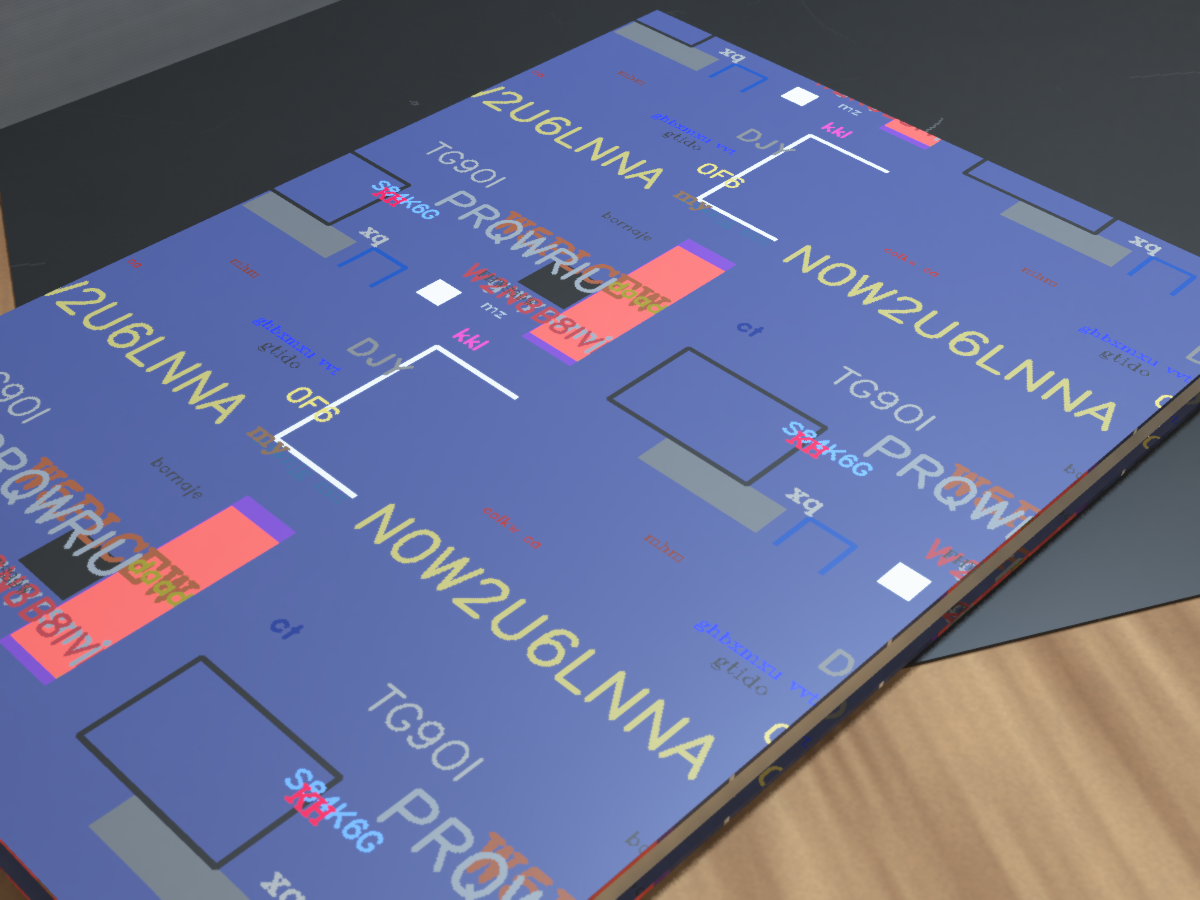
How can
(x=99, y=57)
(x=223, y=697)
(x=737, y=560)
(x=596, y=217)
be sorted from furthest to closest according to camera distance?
(x=99, y=57) → (x=596, y=217) → (x=737, y=560) → (x=223, y=697)

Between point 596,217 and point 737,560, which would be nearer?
point 737,560

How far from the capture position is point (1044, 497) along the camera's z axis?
0.24 m

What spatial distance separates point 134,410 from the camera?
0.832ft

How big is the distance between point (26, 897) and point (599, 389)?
107mm

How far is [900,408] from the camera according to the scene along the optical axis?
25.9 cm

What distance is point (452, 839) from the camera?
0.20m

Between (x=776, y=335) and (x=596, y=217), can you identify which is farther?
(x=596, y=217)

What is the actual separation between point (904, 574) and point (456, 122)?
0.434 ft

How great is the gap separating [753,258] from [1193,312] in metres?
0.07

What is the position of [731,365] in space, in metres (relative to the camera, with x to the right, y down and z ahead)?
(0.020, -0.013, 0.266)

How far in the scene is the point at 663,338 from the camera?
270mm

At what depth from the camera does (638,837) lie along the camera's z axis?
19.9cm

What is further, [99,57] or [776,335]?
[99,57]

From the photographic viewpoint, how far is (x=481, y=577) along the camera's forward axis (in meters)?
0.23

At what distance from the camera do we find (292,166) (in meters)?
0.32

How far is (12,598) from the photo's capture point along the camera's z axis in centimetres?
22.5

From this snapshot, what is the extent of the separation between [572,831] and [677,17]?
220 millimetres

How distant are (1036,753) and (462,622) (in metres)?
0.07

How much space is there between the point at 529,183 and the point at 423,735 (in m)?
0.12

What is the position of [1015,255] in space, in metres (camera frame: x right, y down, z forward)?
(0.069, -0.032, 0.290)

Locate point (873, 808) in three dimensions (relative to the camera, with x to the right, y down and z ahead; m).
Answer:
(0.033, 0.044, 0.215)

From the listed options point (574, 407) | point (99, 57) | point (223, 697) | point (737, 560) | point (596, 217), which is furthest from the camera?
point (99, 57)
